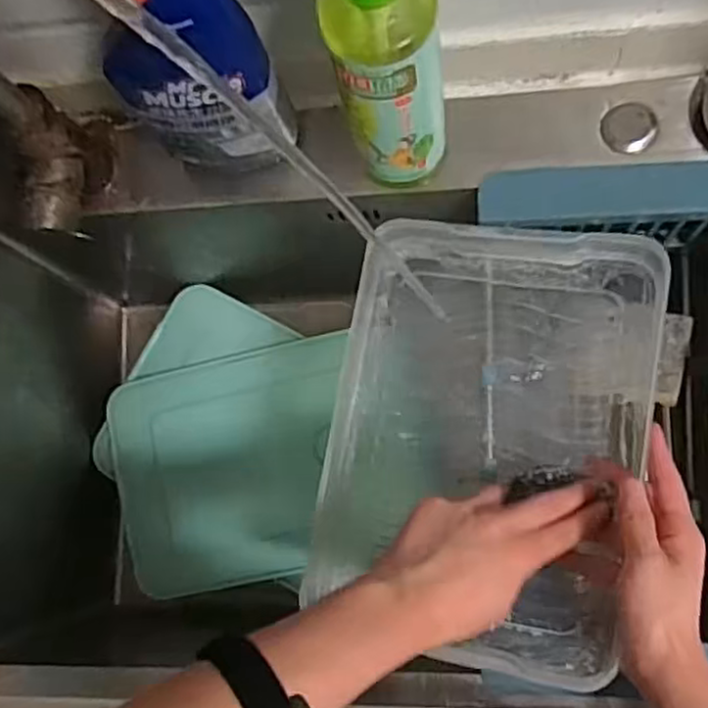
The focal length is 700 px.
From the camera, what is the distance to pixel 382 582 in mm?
381

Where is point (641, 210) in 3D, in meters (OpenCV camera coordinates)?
(0.220, -0.106, 0.536)

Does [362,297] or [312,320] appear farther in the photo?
[312,320]

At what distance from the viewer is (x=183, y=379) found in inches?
27.71

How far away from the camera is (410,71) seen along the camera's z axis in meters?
0.407

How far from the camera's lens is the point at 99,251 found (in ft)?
2.473

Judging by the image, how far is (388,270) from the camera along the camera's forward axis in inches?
21.62

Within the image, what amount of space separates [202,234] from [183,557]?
0.322 metres

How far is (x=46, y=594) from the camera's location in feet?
2.048

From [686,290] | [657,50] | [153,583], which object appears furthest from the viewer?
[153,583]

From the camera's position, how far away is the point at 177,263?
2.384ft

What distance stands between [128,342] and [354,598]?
1.640 feet

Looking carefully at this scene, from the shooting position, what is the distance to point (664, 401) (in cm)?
53.7

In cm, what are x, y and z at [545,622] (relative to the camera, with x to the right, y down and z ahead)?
(13.1, 18.4, 45.3)

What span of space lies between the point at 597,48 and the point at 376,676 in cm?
44.7

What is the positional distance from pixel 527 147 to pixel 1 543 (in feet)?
1.766

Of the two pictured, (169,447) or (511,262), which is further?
(169,447)

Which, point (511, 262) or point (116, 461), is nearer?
point (511, 262)

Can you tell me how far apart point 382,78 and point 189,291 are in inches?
15.01

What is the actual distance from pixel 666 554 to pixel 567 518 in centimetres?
6.4

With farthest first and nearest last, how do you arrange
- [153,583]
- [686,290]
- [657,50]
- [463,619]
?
[153,583]
[686,290]
[657,50]
[463,619]

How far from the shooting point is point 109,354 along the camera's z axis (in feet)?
2.415

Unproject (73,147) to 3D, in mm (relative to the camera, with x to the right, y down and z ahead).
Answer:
(-200, -145, 529)
